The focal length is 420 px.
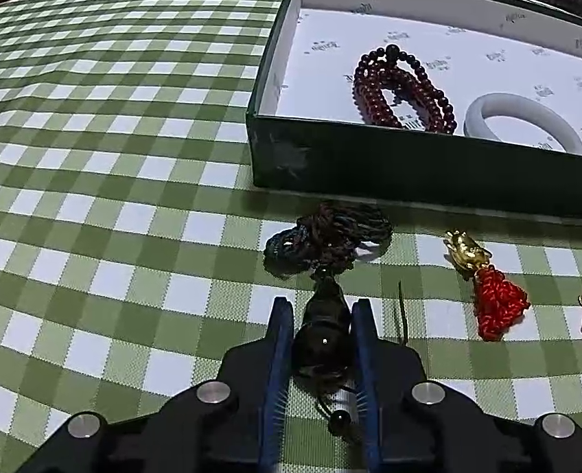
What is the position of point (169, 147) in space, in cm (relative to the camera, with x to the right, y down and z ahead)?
(-5.6, -4.0, 18.5)

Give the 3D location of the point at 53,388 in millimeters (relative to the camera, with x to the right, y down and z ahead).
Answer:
(-76, 49, 113)

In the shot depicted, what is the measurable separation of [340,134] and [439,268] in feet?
0.196

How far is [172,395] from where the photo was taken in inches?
4.57

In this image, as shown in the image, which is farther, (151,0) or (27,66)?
(151,0)

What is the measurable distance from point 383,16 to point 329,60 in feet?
0.315

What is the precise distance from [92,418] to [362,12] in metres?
0.316

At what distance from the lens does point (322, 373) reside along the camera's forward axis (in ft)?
0.387

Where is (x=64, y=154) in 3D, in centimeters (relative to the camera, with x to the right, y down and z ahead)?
(-11.0, -3.8, 18.1)

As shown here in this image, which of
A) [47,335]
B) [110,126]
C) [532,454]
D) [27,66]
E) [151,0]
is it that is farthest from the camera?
[151,0]

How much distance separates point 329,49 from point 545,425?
0.789ft

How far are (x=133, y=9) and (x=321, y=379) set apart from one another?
1.051 feet

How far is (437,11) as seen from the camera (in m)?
0.282

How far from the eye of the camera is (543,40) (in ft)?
0.922

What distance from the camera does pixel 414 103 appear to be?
21.0 centimetres

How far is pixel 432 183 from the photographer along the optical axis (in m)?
0.156

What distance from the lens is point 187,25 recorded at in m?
0.272

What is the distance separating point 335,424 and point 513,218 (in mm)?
114

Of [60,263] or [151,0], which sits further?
[151,0]

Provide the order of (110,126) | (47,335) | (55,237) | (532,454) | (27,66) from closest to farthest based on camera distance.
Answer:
(532,454), (47,335), (55,237), (110,126), (27,66)

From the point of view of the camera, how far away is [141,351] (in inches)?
4.89

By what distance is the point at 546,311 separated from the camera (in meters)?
0.134

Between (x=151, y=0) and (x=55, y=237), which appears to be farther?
(x=151, y=0)
